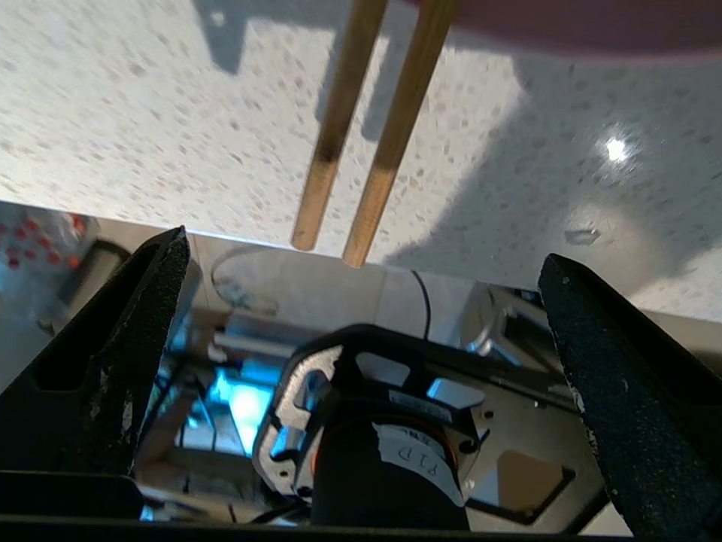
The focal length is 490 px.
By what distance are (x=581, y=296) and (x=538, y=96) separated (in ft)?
0.226

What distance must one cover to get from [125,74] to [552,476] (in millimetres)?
352

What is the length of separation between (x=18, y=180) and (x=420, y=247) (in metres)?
0.174

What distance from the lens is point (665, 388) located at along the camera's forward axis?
93mm

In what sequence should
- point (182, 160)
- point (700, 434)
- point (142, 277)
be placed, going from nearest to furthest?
point (700, 434), point (142, 277), point (182, 160)

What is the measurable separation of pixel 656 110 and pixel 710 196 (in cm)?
4.0

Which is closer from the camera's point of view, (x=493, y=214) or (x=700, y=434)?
(x=700, y=434)

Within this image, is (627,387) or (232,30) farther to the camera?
(232,30)

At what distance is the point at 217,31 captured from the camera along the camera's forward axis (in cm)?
14.5

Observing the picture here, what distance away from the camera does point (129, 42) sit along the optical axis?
0.149 meters

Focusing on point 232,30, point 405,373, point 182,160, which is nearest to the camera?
point 232,30

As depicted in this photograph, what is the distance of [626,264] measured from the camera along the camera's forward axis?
197mm

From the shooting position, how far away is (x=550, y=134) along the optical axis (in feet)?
0.532

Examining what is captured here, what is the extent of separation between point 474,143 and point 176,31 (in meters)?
0.101

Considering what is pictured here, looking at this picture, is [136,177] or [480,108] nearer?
[480,108]

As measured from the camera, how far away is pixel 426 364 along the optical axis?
0.298 meters

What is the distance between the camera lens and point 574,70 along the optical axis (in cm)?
14.7

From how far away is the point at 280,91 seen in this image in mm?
158

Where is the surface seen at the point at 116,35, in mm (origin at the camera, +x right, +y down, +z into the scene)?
(-77, -74, 148)

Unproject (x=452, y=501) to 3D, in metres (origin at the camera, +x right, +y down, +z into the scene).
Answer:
(0.046, 0.117, 0.251)

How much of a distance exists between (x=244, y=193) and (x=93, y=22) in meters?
0.075

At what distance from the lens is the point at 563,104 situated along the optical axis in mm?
155

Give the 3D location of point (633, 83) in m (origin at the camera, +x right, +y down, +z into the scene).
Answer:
(0.079, -0.054, 0.149)
